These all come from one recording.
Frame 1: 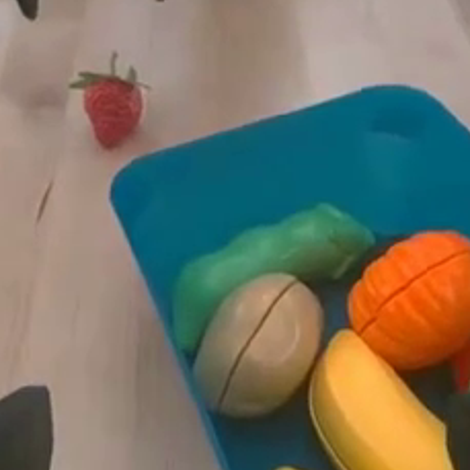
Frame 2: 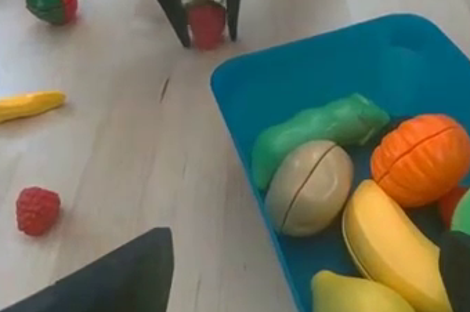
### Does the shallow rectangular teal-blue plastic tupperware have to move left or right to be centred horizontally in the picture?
left

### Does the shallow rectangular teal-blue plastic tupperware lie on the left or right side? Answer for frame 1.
right

